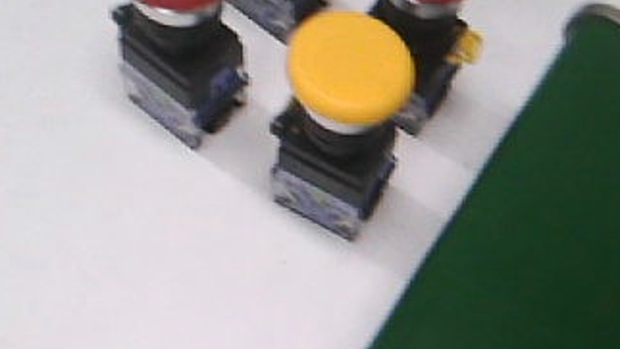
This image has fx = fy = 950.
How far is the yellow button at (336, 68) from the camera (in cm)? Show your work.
Physical size ~ 3.7 cm
Opposite edges: (287, 68), (413, 68)
Size in pixels = 413 - 287 = 126 px
Depth = focal length * physical size / size in pixels = 950 * 3.7 / 126 = 27.9 cm
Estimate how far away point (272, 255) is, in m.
0.338
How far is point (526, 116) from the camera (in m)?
0.295
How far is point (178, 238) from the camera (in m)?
0.335
